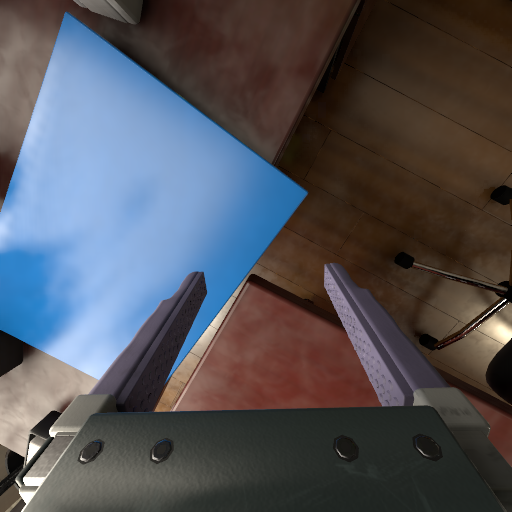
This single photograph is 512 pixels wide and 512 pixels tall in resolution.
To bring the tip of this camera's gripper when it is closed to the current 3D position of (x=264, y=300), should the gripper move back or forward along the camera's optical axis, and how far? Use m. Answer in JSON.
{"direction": "forward", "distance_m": 0.094}

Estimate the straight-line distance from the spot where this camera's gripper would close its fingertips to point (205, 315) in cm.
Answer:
12.8

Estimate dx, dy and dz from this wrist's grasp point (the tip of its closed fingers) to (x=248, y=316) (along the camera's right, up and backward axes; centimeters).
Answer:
(-1.4, -5.1, -10.2)

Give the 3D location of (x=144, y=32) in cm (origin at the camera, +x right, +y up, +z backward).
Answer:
(-9.7, 19.5, -21.3)

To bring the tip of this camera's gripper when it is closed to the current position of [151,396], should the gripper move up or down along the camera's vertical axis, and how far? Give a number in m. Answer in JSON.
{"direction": "down", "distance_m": 0.035}

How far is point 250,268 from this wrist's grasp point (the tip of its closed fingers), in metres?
0.082

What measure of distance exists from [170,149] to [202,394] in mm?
283

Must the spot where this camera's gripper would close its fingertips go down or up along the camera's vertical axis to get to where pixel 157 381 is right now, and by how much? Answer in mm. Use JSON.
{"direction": "down", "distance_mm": 33}

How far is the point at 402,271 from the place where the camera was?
954mm

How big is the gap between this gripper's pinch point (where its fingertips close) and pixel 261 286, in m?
0.096

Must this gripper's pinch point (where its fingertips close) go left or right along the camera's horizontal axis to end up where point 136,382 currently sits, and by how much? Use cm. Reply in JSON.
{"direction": "left", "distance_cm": 4.5}

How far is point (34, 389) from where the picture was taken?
0.349m

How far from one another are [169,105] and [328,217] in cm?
81.9

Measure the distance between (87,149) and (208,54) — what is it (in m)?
0.135

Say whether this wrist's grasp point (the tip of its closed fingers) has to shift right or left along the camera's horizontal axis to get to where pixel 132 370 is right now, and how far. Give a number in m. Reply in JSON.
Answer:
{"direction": "left", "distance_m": 0.048}

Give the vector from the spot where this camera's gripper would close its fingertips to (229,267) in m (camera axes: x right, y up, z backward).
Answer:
(-0.033, 0.004, -0.081)

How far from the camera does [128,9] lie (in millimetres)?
195

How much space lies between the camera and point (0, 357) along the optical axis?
302mm

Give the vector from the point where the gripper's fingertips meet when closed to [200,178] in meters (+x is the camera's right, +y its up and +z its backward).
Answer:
(-0.056, 0.086, -0.054)

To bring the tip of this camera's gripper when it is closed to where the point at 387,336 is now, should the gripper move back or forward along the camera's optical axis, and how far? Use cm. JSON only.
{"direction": "back", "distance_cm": 7.7}
